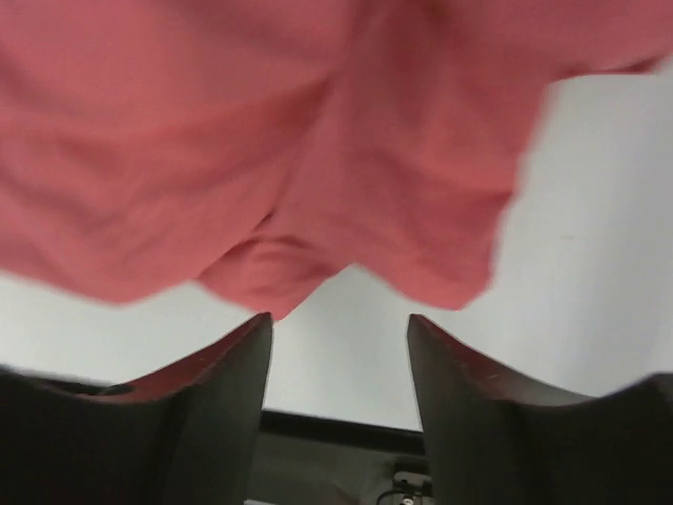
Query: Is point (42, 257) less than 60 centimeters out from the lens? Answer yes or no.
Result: Yes
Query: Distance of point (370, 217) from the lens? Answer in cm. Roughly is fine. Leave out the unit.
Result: 26
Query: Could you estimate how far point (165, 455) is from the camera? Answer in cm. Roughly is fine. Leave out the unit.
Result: 7
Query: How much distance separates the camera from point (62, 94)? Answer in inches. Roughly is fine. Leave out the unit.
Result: 10
